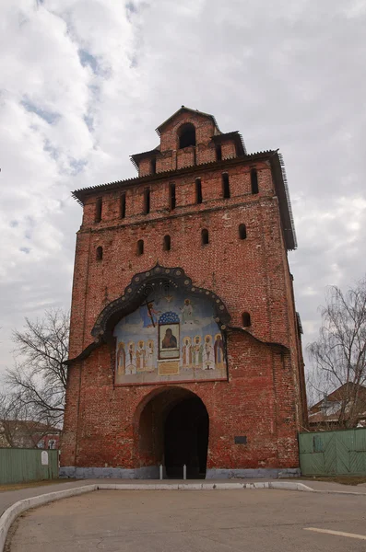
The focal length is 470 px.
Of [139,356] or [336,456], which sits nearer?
[336,456]

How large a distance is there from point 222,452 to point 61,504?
7184 mm

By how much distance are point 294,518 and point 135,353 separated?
11908mm

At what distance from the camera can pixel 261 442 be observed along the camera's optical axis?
16.2 metres

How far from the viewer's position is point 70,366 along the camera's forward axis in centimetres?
1961

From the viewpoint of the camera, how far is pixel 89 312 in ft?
66.6

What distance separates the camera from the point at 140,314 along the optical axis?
19312mm

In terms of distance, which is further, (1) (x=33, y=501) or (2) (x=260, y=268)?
(2) (x=260, y=268)

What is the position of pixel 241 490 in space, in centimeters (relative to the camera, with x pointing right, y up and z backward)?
(160, -592, -1292)

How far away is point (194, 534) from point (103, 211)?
1779 centimetres

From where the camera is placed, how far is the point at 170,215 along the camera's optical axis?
20.8 meters

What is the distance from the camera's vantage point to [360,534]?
5.86 meters

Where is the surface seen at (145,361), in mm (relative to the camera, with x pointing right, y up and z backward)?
(-1490, -3362, -18531)

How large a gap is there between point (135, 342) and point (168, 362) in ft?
5.43

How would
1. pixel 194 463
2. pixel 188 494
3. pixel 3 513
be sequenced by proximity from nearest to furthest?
pixel 3 513 < pixel 188 494 < pixel 194 463

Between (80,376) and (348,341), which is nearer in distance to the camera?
(80,376)

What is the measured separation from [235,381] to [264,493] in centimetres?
548

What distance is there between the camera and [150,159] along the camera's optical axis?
2427 cm

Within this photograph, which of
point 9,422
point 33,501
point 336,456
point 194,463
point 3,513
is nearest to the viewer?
point 3,513

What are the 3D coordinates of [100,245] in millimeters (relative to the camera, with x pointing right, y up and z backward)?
(-3767, 1418, -21578)

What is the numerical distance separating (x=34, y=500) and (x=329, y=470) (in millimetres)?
9883

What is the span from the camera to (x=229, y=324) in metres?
17.3

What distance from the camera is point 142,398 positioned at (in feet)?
59.4
